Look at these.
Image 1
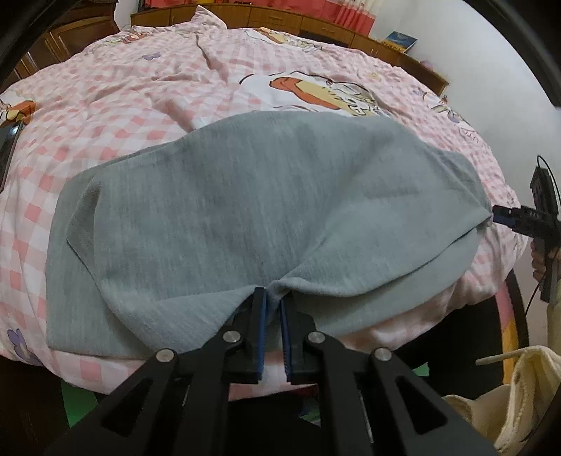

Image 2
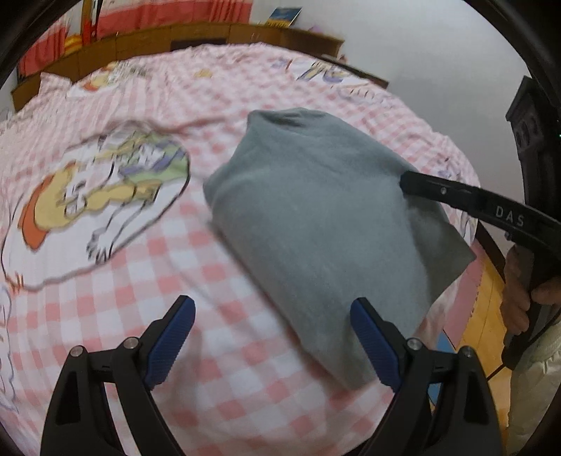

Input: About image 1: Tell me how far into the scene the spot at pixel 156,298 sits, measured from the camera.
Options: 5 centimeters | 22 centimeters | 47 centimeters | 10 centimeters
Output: 10 centimeters
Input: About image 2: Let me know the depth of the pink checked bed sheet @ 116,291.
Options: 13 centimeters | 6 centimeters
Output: 13 centimeters
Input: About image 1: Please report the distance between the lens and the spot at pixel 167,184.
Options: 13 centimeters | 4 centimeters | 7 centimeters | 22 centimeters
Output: 13 centimeters
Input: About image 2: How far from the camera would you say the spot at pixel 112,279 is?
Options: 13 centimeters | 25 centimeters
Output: 13 centimeters
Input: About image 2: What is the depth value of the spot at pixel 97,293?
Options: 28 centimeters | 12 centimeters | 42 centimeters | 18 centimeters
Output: 12 centimeters
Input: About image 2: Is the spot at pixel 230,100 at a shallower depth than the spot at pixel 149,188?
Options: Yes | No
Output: No
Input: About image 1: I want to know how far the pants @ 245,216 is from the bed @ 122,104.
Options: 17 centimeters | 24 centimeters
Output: 24 centimeters
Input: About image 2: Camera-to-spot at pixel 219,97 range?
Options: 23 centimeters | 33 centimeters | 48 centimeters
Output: 33 centimeters
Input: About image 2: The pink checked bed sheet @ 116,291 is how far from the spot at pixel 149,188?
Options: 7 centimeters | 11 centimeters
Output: 11 centimeters
